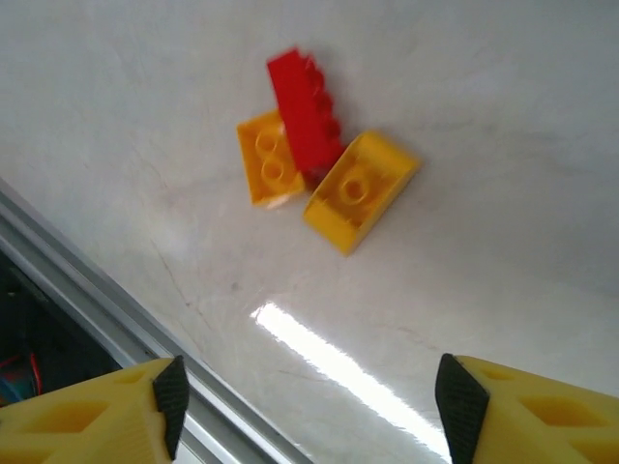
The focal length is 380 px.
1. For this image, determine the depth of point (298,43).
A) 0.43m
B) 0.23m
B
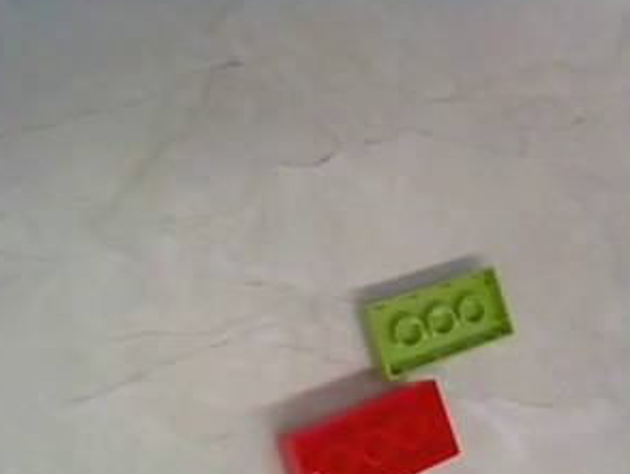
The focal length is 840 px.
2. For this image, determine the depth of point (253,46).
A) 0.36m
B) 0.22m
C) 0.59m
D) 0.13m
A
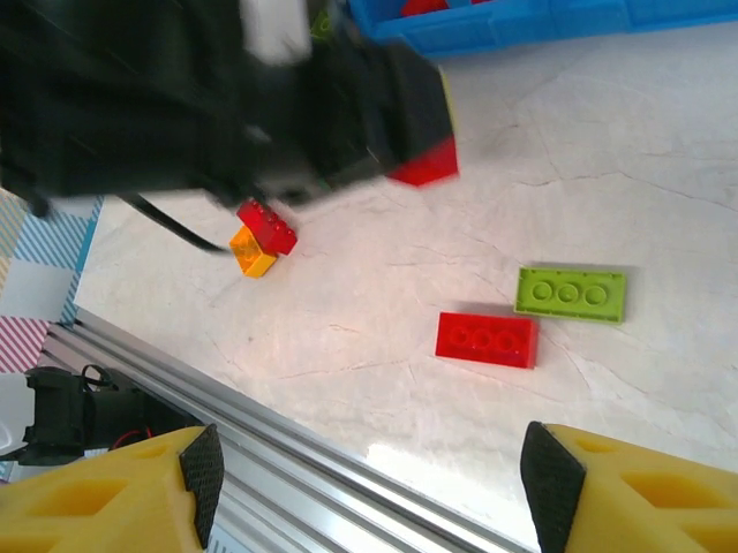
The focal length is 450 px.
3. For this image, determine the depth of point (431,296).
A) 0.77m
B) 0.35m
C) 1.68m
B
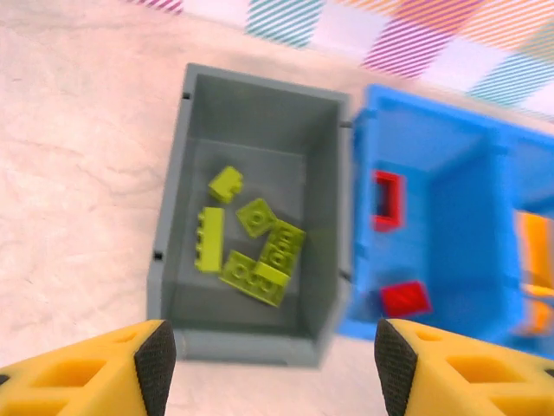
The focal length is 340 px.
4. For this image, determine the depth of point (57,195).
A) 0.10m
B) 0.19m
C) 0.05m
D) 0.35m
D
